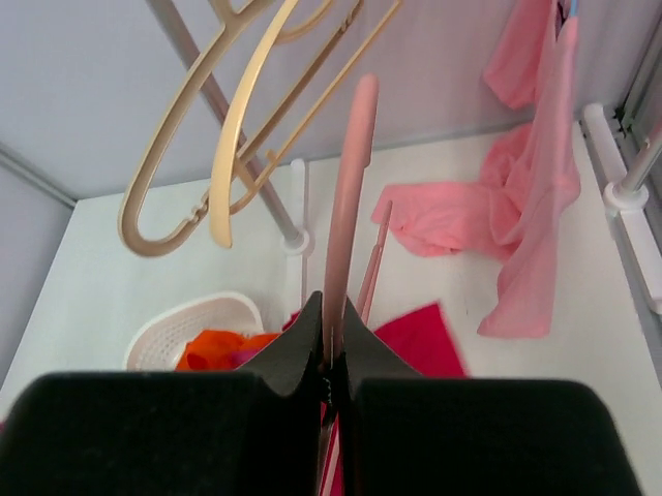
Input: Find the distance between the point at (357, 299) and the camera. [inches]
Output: 25.9 inches
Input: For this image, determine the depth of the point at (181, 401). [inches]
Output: 1.3 inches
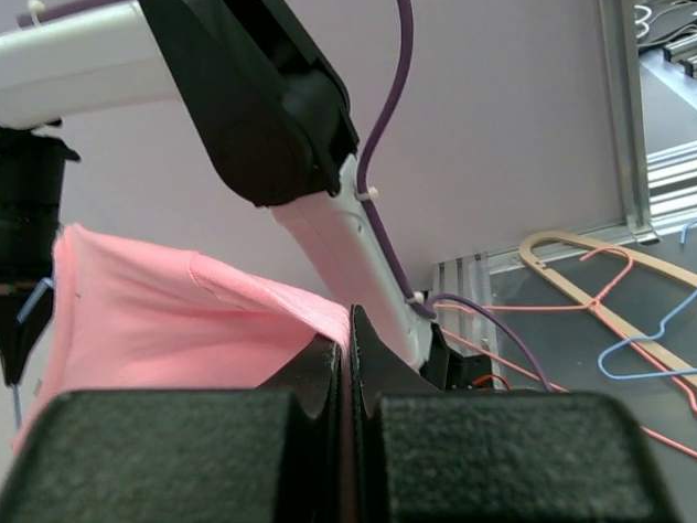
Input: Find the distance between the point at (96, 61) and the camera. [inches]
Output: 10.4 inches
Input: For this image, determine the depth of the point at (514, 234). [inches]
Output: 25.8 inches
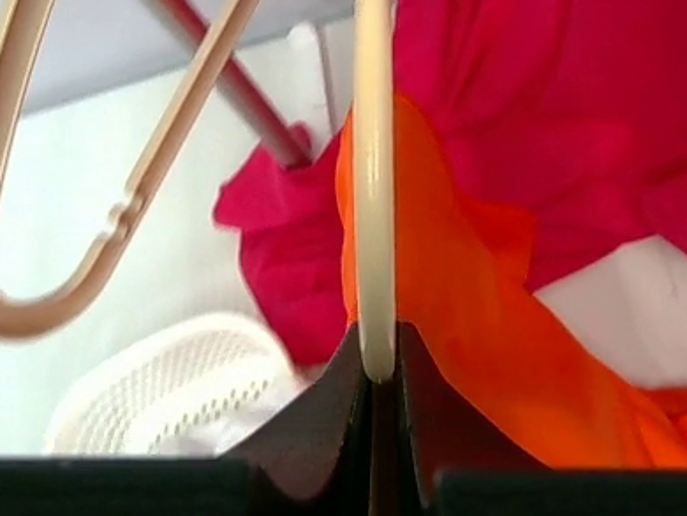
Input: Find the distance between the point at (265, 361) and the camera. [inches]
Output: 24.4 inches
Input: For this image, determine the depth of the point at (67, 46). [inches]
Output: 28.9 inches
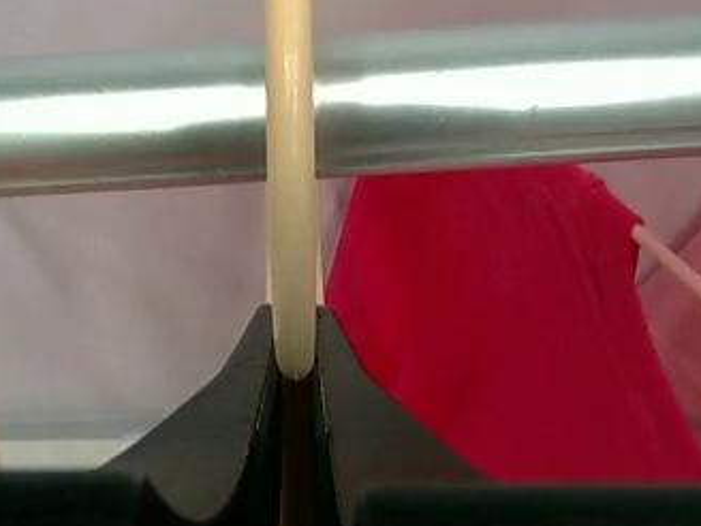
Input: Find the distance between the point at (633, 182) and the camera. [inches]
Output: 17.7 inches
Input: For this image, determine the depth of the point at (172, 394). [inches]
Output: 24.2 inches
